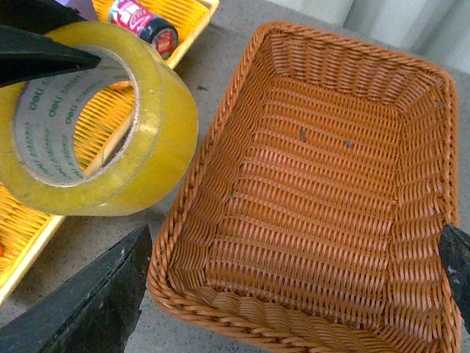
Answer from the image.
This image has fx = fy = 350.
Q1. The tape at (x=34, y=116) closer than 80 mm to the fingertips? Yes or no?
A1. No.

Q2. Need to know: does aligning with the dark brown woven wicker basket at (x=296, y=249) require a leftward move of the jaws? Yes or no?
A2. No.

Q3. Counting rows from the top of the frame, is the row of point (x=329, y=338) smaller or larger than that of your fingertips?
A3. Larger.

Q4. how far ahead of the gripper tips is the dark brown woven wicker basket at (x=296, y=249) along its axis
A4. 16 cm.

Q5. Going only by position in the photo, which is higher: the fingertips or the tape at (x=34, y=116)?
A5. The tape at (x=34, y=116).

